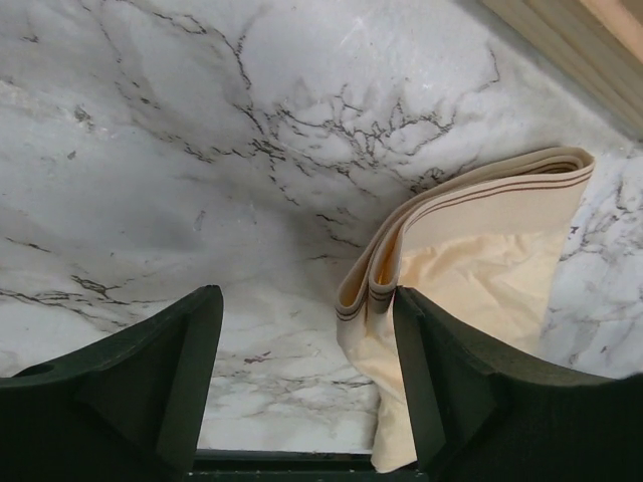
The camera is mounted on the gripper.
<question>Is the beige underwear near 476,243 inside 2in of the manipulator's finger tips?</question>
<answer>nope</answer>
